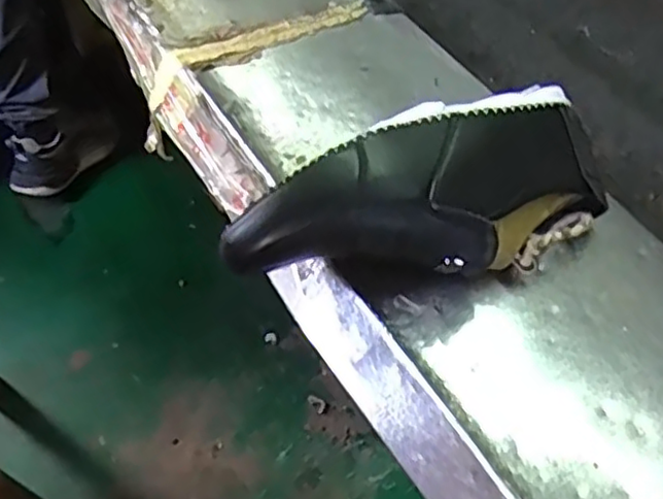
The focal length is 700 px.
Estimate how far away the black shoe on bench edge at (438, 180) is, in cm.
43.5
